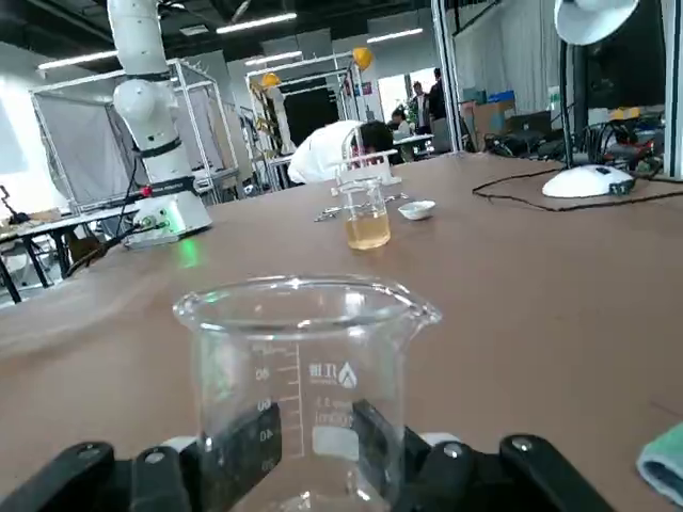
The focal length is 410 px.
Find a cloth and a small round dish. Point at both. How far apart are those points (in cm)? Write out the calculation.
Cloth: pixel (660, 461), depth ≈ 18.6 cm
Small round dish: pixel (418, 210), depth ≈ 73.9 cm
Difference in the image plane ≈ 17.7 cm
Depth difference = 73.9 − 18.6 = 55.3 cm
Straight-line distance = √(difference in the image plane² + depth difference²) = √(17.7² + 55.3²) = 58.1 cm
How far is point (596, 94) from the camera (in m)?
1.32
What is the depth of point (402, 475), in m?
0.12
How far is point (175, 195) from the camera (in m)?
1.08
